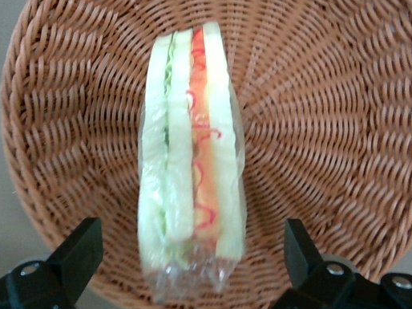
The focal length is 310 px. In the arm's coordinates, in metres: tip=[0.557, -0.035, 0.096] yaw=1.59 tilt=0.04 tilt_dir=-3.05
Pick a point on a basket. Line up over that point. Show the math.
Basket: pixel (345, 47)
Going straight down, the gripper lands at: (195, 223)
Gap right in the picture: about 0.109 m
Gap up in the picture: about 0.099 m
Picture right, in the arm's axes = (cos(yaw), sin(yaw)) = (cos(1.59), sin(1.59)) = (-0.019, 1.000)
Picture up, in the arm's axes = (-sin(yaw), cos(yaw)) = (-1.000, -0.019)
Move = gap right * picture right + gap up * picture up = 0.109 * (-0.019, 1.000) + 0.099 * (-1.000, -0.019) = (-0.101, 0.107) m
Target = tip + move = (0.557, -0.035) + (-0.101, 0.107) = (0.456, 0.072) m
Length of the move = sqrt((-0.101)^2 + 0.107^2) = 0.147 m
Lined up before moving (within 0.02 m)? 0.147 >= 0.02, so no
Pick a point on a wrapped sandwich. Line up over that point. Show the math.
Wrapped sandwich: pixel (193, 160)
Going straight down, the gripper lands at: (195, 223)
Gap right in the picture: about 0.001 m
Gap up in the picture: about 0.036 m
Picture right, in the arm's axes = (cos(yaw), sin(yaw)) = (cos(1.59), sin(1.59)) = (-0.019, 1.000)
Picture up, in the arm's axes = (-sin(yaw), cos(yaw)) = (-1.000, -0.019)
Move = gap right * picture right + gap up * picture up = 0.001 * (-0.019, 1.000) + 0.036 * (-1.000, -0.019) = (-0.036, 0.000) m
Target = tip + move = (0.557, -0.035) + (-0.036, 0.000) = (0.521, -0.035) m
Length of the move = sqrt((-0.036)^2 + 0.000^2) = 0.036 m
Lined up before moving (within 0.02 m)? 0.036 >= 0.02, so no
